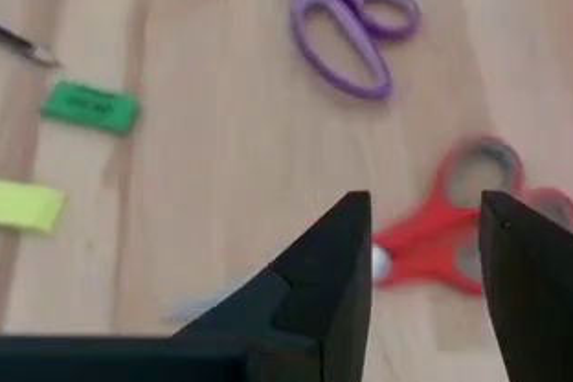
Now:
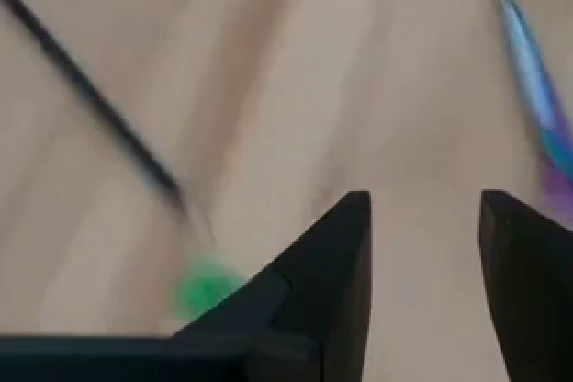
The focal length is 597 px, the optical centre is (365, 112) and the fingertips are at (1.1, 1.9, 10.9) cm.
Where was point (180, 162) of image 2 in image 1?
[27, 30]
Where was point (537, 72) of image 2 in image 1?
out of view
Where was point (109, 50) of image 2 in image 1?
out of view
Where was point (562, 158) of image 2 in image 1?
out of view
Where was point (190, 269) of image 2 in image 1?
[50, 90]
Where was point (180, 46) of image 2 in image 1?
out of view
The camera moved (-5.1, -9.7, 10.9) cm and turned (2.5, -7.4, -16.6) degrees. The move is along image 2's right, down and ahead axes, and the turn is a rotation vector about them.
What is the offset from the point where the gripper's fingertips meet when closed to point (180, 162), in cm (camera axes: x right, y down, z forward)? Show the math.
Match in image 1: (27, 30)
Lens distortion: small
Without the rotation = (27, 30) rotated by (-2.5, 7.4, 16.6) degrees = (154, -16)
Disparity in y = -16 - 162 = -178 px
Pixels from centre = -16 - 112 = -128 px
Depth = (focal length × move down - pixels from centre × move ahead) / disparity = (597 × (-9.7) - (-128) × 10.9) / (-178) = (-5790.9 - (-1395.2)) / (-178) = -4395.7 / (-178) = 24.7 cm
Right of the camera = (x - centre x) × depth / focal length = (180 - 365) × 24.7 / 597 = -7.7 cm
Down from the camera = (y - centre y) × depth / focal length = (162 - 112) × 24.7 / 597 = 2.1 cm
Offset = (right, down, depth) - fingertips = (-7.7, 2.1, 24.7) - (1.1, 1.9, 10.9) = (-8.8, 0.2, 13.8) cm
If I closed now, would that point be between the fingertips? no
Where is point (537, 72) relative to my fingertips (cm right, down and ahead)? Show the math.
Match in image 1: out of view, so can't triangulate
Depth ≈ 27.1 cm
Right of the camera = (x - centre x) × depth / focal length = (537 - 365) × 27.1 / 597 = 7.8 cm
Down from the camera = (y - centre y) × depth / focal length = (72 - 112) × 27.1 / 597 = -1.8 cm
Offset = (right, down, depth) - fingertips = (7.8, -1.8, 27.1) - (1.1, 1.9, 10.9) = (6.7, -3.7, 16.2) cm
If I closed now, would that point be between the fingertips? no
